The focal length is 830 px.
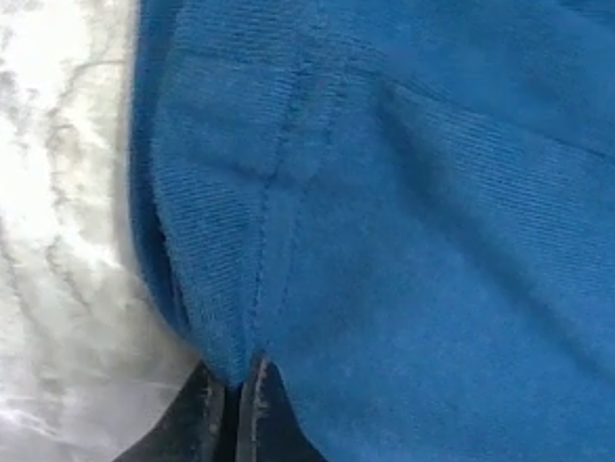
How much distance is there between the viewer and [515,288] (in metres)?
0.150

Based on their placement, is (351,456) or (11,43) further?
(351,456)

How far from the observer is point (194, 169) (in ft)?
0.446

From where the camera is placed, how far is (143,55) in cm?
13.1

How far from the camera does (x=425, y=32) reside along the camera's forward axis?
13.4cm

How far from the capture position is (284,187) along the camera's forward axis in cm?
13.9

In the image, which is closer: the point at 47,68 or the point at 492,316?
the point at 47,68

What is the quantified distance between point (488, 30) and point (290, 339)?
0.203 feet

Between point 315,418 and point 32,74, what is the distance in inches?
3.08

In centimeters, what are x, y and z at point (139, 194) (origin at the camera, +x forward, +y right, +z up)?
(13.8, -2.8, 0.6)

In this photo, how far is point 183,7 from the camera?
129 mm

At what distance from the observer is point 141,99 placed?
0.438ft

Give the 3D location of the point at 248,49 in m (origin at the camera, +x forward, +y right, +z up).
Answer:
(0.130, -0.009, 0.028)

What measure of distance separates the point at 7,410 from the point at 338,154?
0.250 feet

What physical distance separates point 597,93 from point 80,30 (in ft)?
0.276

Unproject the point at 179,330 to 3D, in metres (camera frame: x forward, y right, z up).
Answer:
(0.148, -0.023, -0.018)

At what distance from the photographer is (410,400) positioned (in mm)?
155

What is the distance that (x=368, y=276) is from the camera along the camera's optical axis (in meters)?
0.148

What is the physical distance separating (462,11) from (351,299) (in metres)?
0.052

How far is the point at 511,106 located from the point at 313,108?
3.2 centimetres

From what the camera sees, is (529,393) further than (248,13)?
Yes
